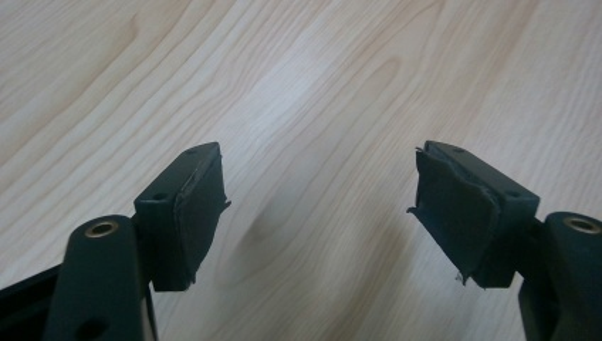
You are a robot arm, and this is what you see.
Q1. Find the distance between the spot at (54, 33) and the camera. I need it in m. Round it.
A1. Roughly 0.16 m from the viewpoint.

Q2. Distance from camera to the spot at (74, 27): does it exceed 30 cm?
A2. no

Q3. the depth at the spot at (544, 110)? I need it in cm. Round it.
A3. Estimated at 13 cm.

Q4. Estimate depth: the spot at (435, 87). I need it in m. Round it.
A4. Depth: 0.14 m.

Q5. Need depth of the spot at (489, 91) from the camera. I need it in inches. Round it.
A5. Close to 5 in.

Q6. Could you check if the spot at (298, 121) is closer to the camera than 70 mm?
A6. no

